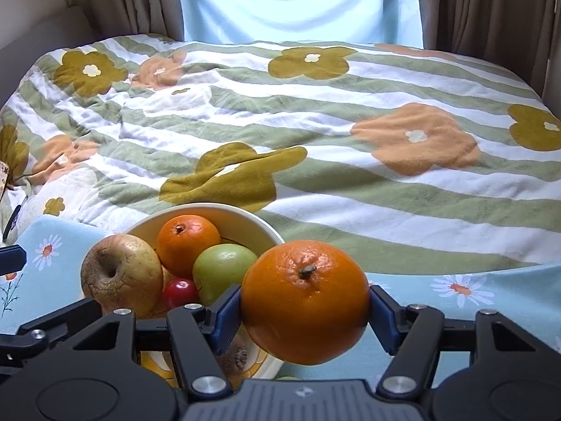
Input: distance from the big orange at pixel 305,300 to the daisy-print cloth at pixel 514,295? A rough figure will do.
Output: 24 cm
Input: Compare the depth of the daisy-print cloth at pixel 514,295 and the big orange at pixel 305,300; which is closer to the camera?
Output: The big orange
Input: Set the gripper width for the big orange at pixel 305,300: how wide is it? A rough figure will do.
Output: 5 cm
